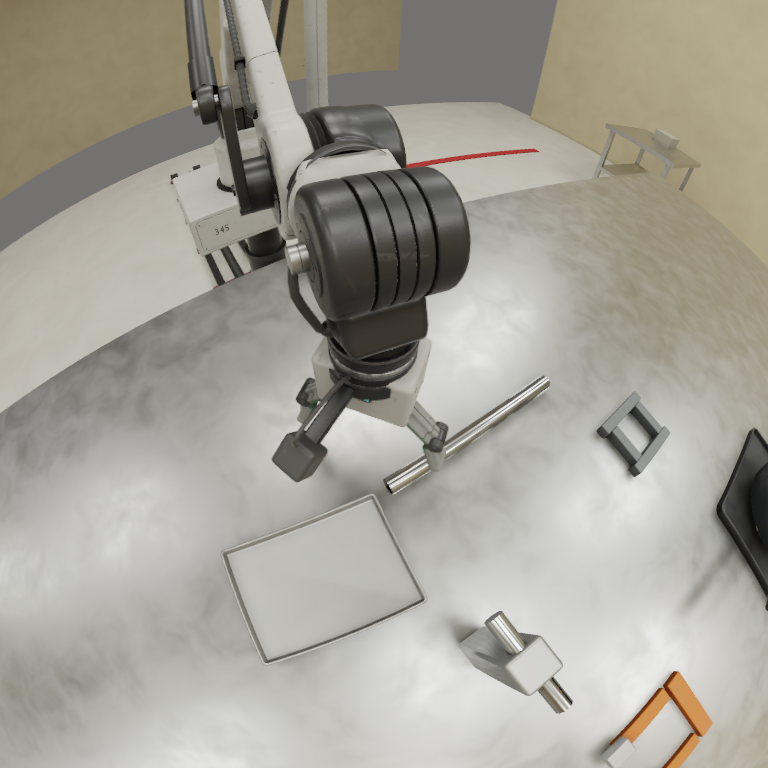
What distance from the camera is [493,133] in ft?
11.30

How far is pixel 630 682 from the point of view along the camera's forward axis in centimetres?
26.4

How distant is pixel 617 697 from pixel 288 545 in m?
0.43

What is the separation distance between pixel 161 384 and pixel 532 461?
0.51m

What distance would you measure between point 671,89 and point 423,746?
204.55 inches

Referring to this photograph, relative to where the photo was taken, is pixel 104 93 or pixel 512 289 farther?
pixel 104 93

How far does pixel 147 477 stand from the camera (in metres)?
0.38

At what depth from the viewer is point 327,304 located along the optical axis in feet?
0.56

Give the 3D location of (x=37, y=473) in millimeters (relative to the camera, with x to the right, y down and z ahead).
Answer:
(-508, 131, 362)

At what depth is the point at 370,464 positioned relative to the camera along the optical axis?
415mm

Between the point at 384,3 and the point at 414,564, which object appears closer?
the point at 414,564

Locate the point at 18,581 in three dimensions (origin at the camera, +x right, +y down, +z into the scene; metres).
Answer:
(-0.500, 0.270, 0.273)

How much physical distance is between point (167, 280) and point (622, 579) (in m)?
2.31

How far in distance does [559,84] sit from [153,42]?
598.2 centimetres

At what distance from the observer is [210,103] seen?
146mm

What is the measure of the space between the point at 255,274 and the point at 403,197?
496 millimetres

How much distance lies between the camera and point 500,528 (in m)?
0.38

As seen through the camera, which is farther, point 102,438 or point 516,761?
point 102,438

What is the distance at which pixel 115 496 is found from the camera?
14.36 inches

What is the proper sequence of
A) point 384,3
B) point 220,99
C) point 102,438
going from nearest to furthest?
point 220,99, point 102,438, point 384,3

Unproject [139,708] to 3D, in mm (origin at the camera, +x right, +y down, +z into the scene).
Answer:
(-270, 358, 229)

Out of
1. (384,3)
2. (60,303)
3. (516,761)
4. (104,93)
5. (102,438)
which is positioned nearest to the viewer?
(516,761)

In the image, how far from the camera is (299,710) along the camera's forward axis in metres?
0.26
